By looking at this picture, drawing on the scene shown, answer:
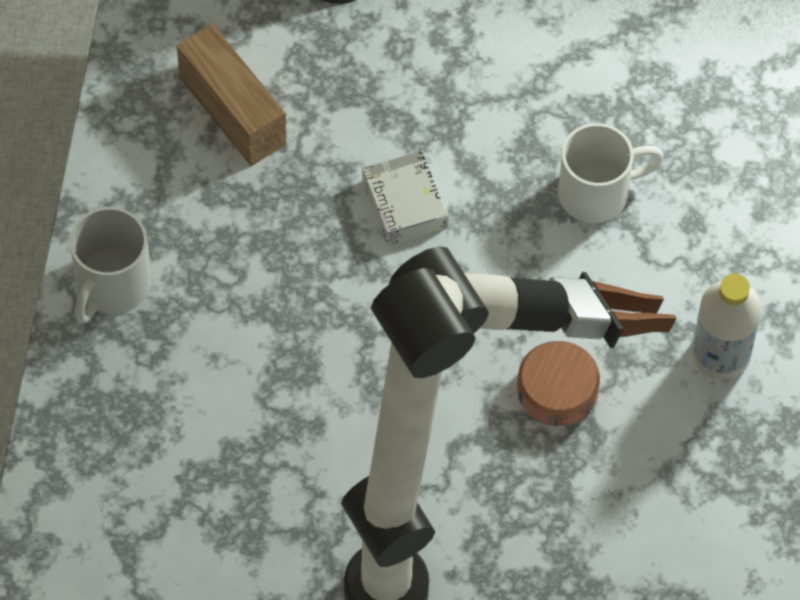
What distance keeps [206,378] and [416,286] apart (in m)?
0.68

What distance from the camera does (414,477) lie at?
11.071ft

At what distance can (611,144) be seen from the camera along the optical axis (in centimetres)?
384.3

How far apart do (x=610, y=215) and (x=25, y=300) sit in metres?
1.01

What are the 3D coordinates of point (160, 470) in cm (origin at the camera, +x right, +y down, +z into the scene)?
(-24.6, 17.5, 372.4)

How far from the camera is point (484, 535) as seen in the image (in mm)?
3695

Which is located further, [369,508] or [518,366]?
[518,366]

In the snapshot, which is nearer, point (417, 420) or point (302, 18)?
point (417, 420)

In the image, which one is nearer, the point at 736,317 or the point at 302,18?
the point at 736,317

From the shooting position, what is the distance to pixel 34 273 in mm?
4592

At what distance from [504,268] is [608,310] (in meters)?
0.47

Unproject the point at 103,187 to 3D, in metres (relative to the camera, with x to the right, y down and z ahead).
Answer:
(-0.317, -0.120, 3.871)

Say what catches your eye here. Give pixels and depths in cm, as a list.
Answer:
- mug [600, 171]: 388.2 cm

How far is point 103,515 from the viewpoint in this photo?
3.70 m

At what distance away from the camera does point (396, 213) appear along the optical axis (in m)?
3.83

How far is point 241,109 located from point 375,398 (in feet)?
1.13

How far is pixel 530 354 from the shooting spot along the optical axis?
3.75 m

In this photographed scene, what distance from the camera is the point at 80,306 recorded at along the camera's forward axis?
3730 mm
